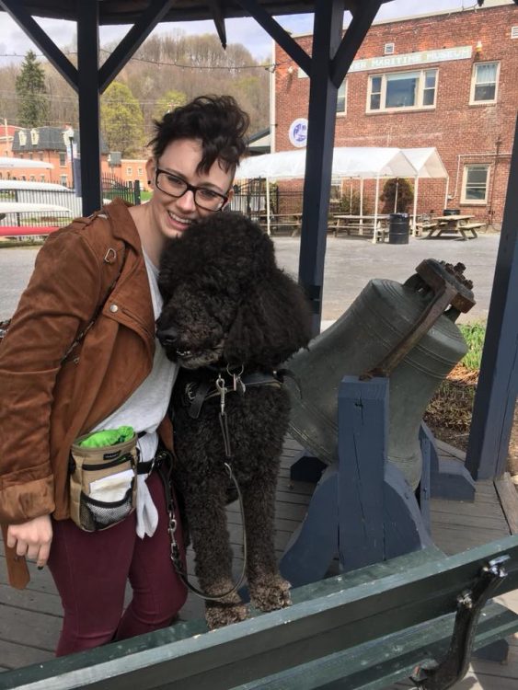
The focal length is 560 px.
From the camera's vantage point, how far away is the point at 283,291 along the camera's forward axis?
1.41 meters

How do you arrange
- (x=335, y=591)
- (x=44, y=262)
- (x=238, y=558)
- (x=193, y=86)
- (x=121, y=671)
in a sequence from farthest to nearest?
(x=193, y=86) → (x=238, y=558) → (x=335, y=591) → (x=44, y=262) → (x=121, y=671)

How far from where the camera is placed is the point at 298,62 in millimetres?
4004

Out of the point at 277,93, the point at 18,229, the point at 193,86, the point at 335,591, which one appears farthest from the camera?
the point at 193,86

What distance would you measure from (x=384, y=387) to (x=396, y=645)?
77cm

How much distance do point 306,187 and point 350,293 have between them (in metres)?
6.56

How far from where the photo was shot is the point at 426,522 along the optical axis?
248 cm

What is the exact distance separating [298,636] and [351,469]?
3.02ft

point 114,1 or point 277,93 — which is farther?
point 277,93

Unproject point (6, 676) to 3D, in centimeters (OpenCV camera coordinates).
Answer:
(-56, 74, 124)

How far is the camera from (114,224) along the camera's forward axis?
1.34 m

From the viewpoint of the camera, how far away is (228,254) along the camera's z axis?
1340mm

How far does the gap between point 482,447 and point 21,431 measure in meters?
2.79

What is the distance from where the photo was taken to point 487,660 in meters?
2.11

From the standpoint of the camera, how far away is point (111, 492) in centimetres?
132

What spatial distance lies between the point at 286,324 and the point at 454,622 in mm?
814

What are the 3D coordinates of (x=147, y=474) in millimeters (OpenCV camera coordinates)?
(-297, 345, 1491)

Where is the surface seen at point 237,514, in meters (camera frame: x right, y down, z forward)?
(-0.11, 0.90, 2.97)

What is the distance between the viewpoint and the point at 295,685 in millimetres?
1266

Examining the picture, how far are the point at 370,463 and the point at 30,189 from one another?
72.7 ft

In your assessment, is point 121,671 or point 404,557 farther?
point 404,557

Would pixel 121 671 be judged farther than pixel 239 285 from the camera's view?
No

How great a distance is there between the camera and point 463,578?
1261mm
